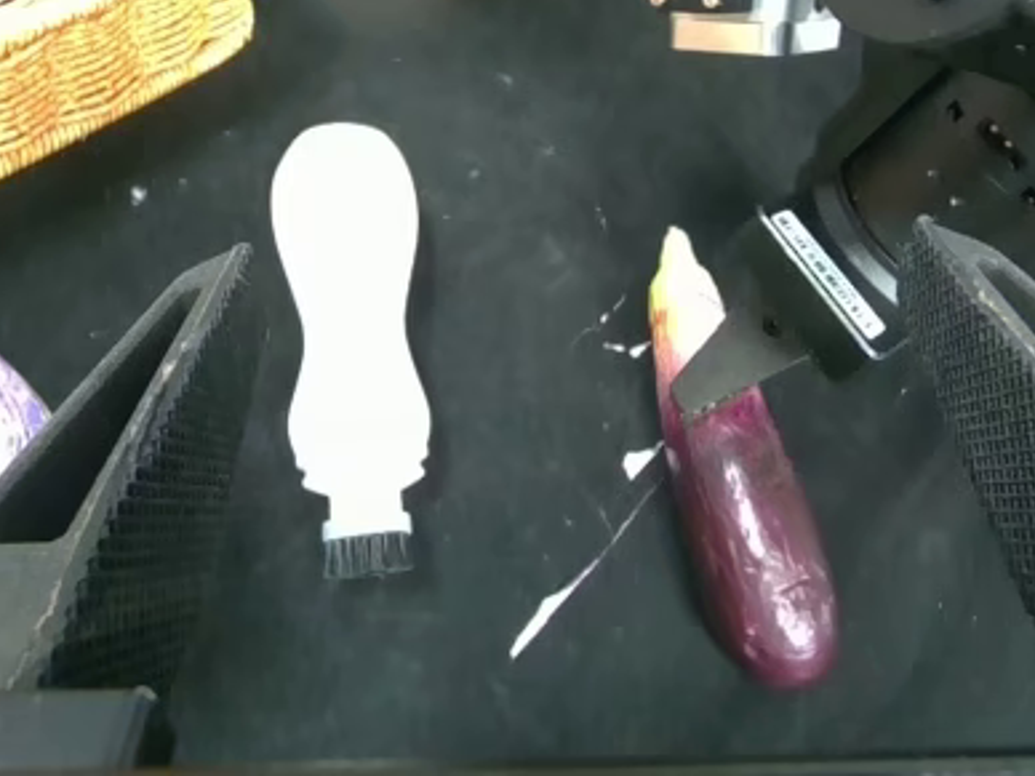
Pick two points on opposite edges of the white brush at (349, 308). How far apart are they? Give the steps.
Real span ≈ 14.9 cm
Edge pixels: (340, 123), (364, 573)
Apparent span = √((364 - 340)² + (573 - 123)²) = 451 px
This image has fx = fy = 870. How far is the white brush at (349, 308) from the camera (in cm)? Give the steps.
Distance = focal length × real span / apparent span = 870 × 14.9 / 451 = 28.7 cm
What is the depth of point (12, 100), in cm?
26.0
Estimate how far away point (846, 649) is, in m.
0.31
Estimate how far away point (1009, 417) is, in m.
0.10
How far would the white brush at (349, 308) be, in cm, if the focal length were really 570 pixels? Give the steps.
Distance = focal length × real span / apparent span = 570 × 14.9 / 451 = 18.8 cm
